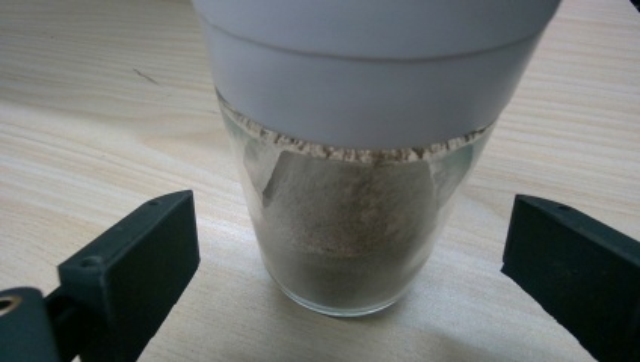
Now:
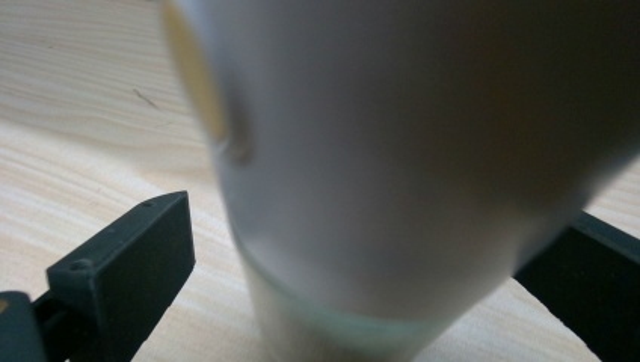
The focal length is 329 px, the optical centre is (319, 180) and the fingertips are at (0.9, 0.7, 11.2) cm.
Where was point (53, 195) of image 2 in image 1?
[58, 163]
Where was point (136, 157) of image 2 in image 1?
[138, 127]
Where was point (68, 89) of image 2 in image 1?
[70, 72]
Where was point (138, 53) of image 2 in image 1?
[136, 37]
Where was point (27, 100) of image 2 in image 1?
[31, 83]
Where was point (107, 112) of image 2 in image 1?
[109, 90]
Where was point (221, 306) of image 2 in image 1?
[231, 254]
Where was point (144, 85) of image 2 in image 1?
[143, 64]
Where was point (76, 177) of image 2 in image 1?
[79, 147]
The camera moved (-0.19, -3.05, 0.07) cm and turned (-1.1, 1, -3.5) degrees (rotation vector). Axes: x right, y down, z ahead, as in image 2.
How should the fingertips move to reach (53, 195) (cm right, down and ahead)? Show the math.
Same point in image 1: (58, 163)
Lens distortion: small
With the camera's turn undone = (58, 163) rotated by (1.1, -1, 3.5) degrees = (50, 140)
Disparity in y = 140 - 195 = -55 px
Pixels from centre = 140 - 180 = -40 px
Depth = (focal length × move down - pixels from centre × move ahead) / disparity = (329 × (-3.05) - (-40) × 0.07) / (-55) = (-1003.45 - (-2.8)) / (-55) = -1000.65 / (-55) = 18.2 cm
Right of the camera ≈ -14.9 cm
Down from the camera ≈ 0.8 cm
From the fingertips = (right, down, depth) - fingertips = (-14.9, 0.8, 18.2) - (0.9, 0.7, 11.2) = (-15.8, 0.1, 7.0) cm
Would closing now pinch that exact spot? no
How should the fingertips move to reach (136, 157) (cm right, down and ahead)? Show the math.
Same point in image 1: (138, 127)
Lens distortion: small
With the camera's turn undone = (138, 127) rotated by (1.1, -1, 3.5) degrees = (134, 109)
Disparity in y = 109 - 157 = -48 px
Pixels from centre = 109 - 180 = -71 px
Depth = (focal length × move down - pixels from centre × move ahead) / disparity = (329 × (-3.05) - (-71) × 0.07) / (-48) = (-1003.45 - (-4.97)) / (-48) = -998.48 / (-48) = 20.8 cm
Right of the camera = (x - centre x) × depth / focal length = (136 - 319) × 20.8 / 329 = -11.6 cm
Down from the camera = (y - centre y) × depth / focal length = (157 - 180) × 20.8 / 329 = -1.5 cm
From the fingertips = (right, down, depth) - fingertips = (-11.6, -1.5, 20.8) - (0.9, 0.7, 11.2) = (-12.5, -2.2, 9.6) cm
Would closing now pinch that exact spot? no
